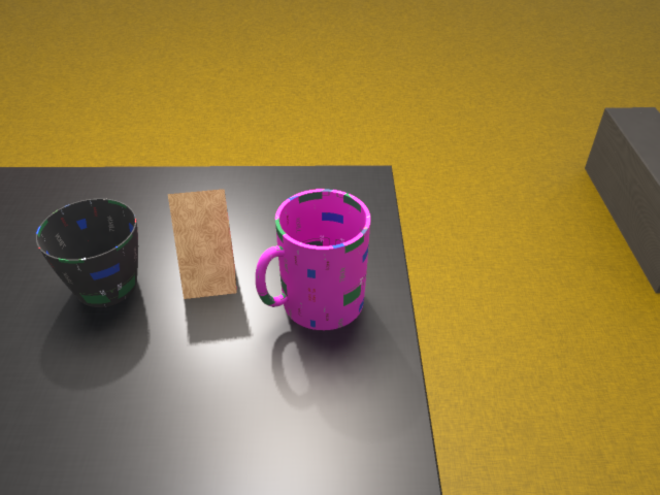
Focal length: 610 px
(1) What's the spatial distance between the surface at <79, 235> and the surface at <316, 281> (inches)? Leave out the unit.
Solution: 11
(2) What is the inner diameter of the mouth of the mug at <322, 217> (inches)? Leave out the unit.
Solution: 3
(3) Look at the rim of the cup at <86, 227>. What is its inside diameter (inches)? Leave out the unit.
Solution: 4
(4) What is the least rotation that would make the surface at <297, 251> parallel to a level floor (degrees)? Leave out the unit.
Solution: 90
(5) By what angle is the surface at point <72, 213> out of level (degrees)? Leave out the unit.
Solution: 83
